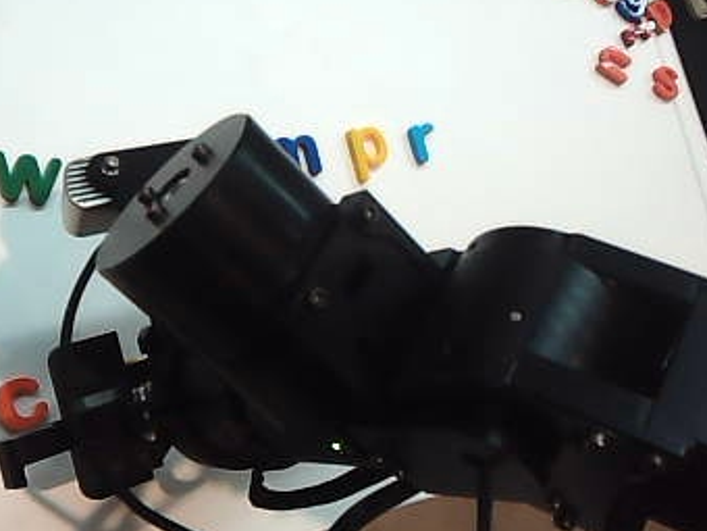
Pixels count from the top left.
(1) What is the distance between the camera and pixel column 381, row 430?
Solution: 9.6 inches
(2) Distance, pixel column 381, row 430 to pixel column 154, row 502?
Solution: 9.1 inches
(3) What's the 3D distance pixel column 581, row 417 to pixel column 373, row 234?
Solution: 2.9 inches
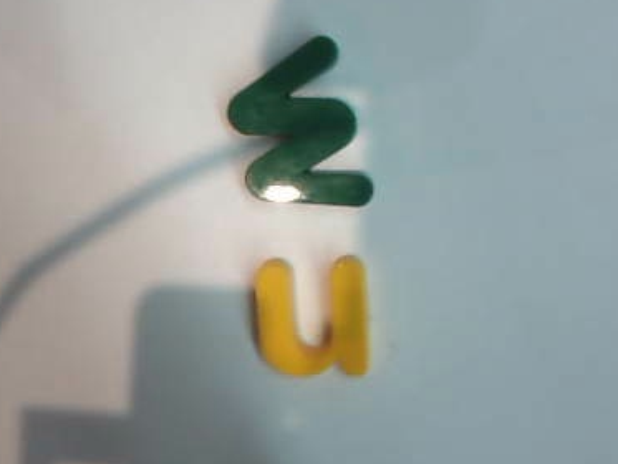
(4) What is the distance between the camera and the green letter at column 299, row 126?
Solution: 5.6 inches
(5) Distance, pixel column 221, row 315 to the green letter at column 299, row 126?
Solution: 1.7 inches
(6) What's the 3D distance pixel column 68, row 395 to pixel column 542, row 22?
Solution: 4.8 inches
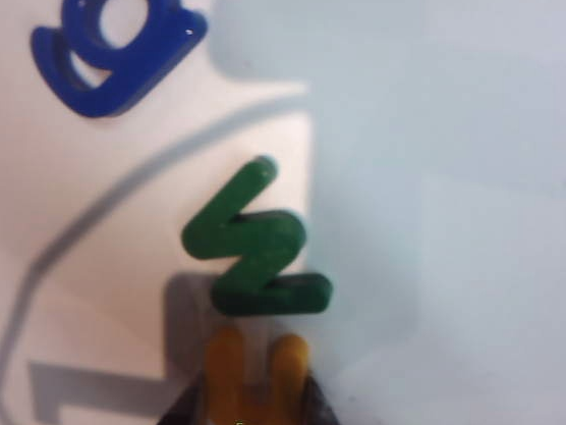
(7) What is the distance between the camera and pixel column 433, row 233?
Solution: 3.4 inches
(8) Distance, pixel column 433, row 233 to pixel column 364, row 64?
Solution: 1.3 inches
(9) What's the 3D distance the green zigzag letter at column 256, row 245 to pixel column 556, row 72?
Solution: 2.4 inches
